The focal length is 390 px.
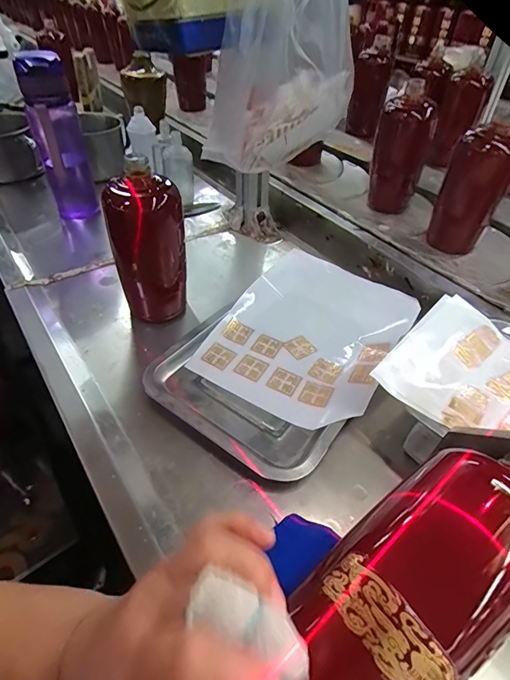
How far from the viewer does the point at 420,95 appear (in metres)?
0.577

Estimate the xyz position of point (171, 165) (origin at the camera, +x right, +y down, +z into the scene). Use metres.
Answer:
(-0.147, -0.307, 0.684)

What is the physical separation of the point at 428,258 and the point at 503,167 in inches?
5.65

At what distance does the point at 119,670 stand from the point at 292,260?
481 mm

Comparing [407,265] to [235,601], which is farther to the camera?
[407,265]

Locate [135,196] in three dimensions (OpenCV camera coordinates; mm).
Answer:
(-122, -146, 396)

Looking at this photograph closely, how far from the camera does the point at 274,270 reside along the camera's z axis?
545mm

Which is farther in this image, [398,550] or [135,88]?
[135,88]

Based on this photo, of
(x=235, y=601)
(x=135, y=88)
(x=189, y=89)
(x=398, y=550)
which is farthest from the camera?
(x=189, y=89)

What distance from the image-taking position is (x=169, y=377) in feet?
1.398

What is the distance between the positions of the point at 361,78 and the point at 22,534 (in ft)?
3.416

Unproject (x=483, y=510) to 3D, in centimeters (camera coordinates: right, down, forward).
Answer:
(12.9, 9.6, 22.0)

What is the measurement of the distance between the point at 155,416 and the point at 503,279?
515mm

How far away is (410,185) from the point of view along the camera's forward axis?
649mm

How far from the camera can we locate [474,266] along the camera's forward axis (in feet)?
1.895

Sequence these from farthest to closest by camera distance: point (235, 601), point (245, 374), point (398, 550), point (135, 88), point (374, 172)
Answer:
point (135, 88), point (374, 172), point (245, 374), point (398, 550), point (235, 601)

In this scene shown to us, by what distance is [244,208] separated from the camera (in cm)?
65.2

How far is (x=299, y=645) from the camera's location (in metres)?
0.165

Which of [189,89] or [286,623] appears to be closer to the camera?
[286,623]

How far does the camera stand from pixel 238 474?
356 mm

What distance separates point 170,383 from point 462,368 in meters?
0.303

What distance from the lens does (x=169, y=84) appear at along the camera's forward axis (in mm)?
1005

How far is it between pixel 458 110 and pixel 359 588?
2.882 feet
